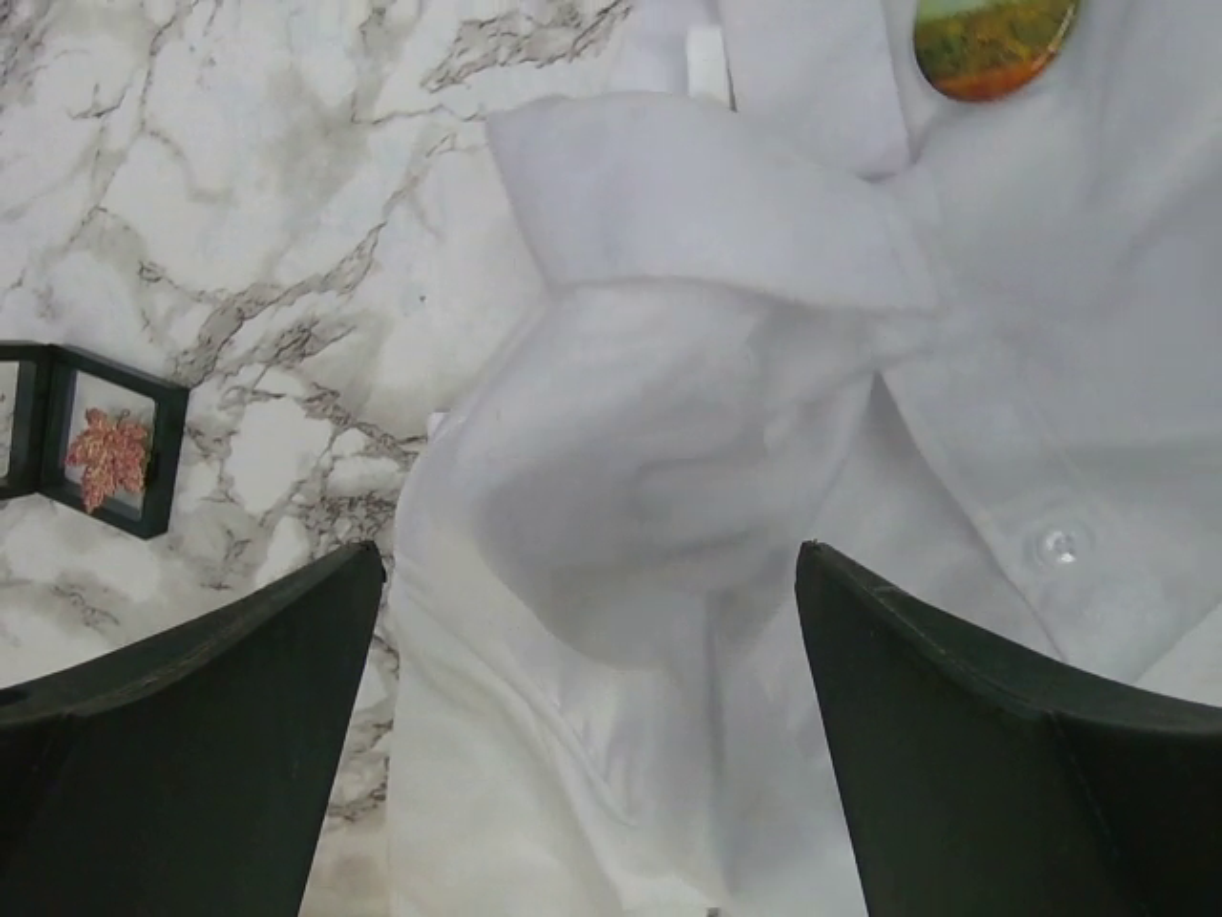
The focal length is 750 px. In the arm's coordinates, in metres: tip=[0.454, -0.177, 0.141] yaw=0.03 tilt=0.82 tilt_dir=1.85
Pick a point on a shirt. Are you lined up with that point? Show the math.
Shirt: at (884, 319)
Going straight down, the gripper lands at: (688, 492)
Offset right in the image ≈ 0.064 m
Offset up in the image ≈ 0.057 m
Image right, in the arm's axes = (cos(yaw), sin(yaw)) = (cos(0.03), sin(0.03)) = (1.000, 0.030)
Image up, in the arm's axes = (-sin(yaw), cos(yaw)) = (-0.030, 1.000)
Move = offset right · image right + offset up · image up = 0.064 · (1.000, 0.030) + 0.057 · (-0.030, 1.000) = (0.062, 0.059) m
Goal = tip + move = (0.454, -0.177) + (0.062, 0.059) = (0.516, -0.118) m
Length of the move = √(0.062² + 0.059²) = 0.086 m
Lined up (within 0.02 m)? 0.086 ≥ 0.02, so no
